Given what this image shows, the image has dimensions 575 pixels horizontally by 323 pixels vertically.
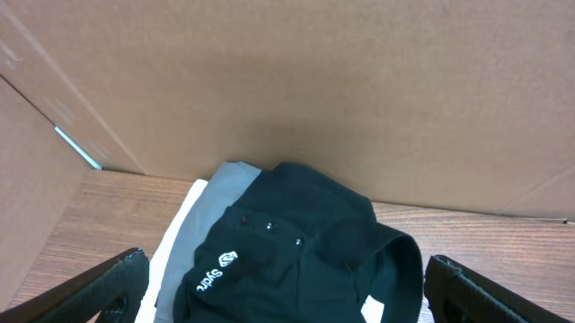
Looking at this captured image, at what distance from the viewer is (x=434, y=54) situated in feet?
0.897

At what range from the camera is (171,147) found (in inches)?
18.63

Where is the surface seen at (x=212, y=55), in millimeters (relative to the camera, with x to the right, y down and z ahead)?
(-80, -112, 305)

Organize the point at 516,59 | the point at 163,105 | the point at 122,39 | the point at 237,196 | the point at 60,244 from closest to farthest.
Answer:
the point at 516,59 → the point at 122,39 → the point at 163,105 → the point at 237,196 → the point at 60,244

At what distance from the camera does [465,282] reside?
0.075m

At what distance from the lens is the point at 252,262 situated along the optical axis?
1.067 ft

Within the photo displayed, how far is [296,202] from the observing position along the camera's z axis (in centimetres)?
36.8

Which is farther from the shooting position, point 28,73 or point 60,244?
point 60,244

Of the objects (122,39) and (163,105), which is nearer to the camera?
(122,39)

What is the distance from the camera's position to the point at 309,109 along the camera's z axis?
1.172 feet

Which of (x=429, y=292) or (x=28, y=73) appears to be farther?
(x=28, y=73)

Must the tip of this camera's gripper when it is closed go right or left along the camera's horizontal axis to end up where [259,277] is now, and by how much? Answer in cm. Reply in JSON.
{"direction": "left", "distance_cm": 3.1}

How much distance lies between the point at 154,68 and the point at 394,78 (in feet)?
0.870

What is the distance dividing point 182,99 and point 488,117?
0.368 m

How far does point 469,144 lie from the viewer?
37.8cm

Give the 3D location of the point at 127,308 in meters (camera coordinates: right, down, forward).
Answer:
(-0.047, 0.043, 0.084)

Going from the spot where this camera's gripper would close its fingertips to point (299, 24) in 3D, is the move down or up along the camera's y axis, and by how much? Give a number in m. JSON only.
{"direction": "up", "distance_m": 0.159}

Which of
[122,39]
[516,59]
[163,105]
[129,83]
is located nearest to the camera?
[516,59]

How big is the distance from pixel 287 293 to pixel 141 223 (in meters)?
0.340

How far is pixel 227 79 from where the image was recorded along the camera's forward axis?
0.332 meters

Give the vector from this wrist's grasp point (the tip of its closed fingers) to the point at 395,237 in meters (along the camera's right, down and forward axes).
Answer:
(0.112, 0.044, 0.207)

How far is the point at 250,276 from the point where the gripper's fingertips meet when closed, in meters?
0.239

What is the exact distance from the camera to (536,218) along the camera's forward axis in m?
0.529

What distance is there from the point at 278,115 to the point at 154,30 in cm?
16.3

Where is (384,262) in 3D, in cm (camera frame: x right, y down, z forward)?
(11.3, 11.8, 34.2)

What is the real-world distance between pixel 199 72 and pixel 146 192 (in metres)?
0.329

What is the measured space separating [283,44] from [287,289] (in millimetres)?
255
